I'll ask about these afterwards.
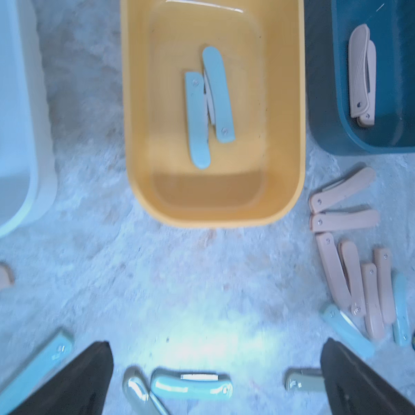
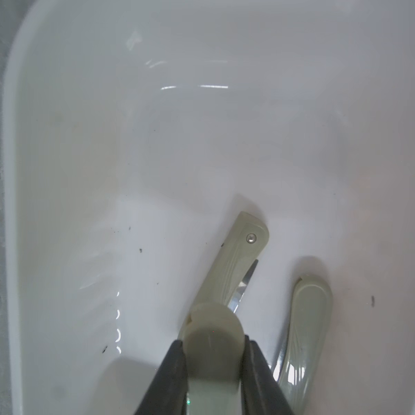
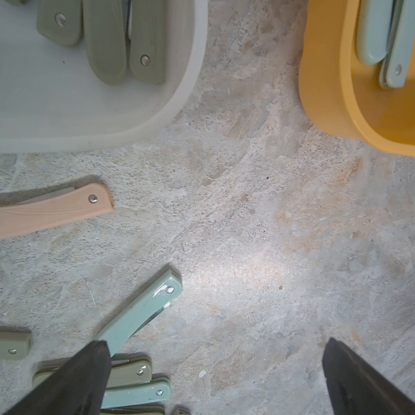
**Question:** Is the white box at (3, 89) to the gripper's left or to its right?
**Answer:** left

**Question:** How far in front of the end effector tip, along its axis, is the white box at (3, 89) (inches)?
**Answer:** roughly 3.7 inches

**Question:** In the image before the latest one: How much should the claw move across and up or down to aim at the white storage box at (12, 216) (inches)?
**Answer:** 3.2 inches left, 1.9 inches up

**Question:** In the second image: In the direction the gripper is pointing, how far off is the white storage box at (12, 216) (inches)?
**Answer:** roughly 0.8 inches

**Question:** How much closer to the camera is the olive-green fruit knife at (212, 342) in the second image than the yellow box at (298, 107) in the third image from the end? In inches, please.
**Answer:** 5.5 inches

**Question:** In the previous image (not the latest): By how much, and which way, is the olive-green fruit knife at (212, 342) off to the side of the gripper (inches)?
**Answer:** 0.1 inches left

